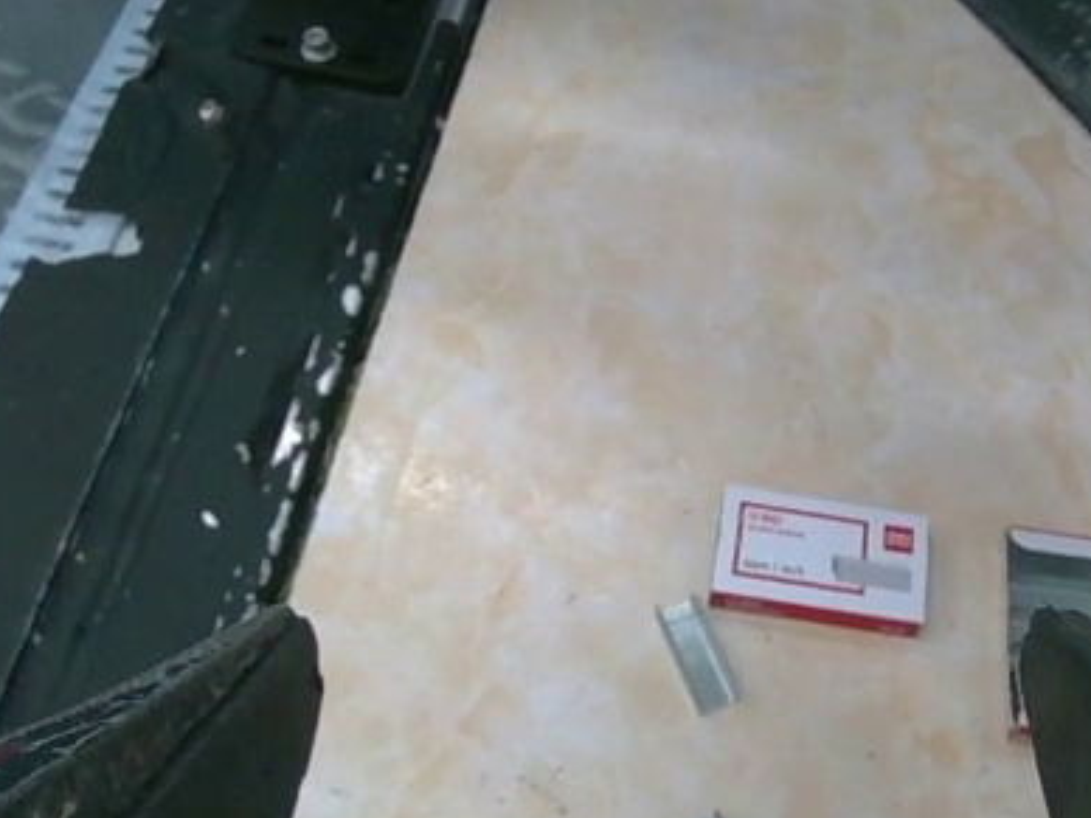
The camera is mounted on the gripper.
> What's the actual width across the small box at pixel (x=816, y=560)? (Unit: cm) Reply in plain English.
The breadth of the small box at pixel (x=816, y=560) is about 3.9 cm.
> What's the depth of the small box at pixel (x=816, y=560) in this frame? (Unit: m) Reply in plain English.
The estimated depth of the small box at pixel (x=816, y=560) from the camera is 0.391 m.
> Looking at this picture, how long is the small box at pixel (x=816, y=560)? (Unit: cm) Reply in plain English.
The object referred to as the small box at pixel (x=816, y=560) is roughly 6.8 cm long.
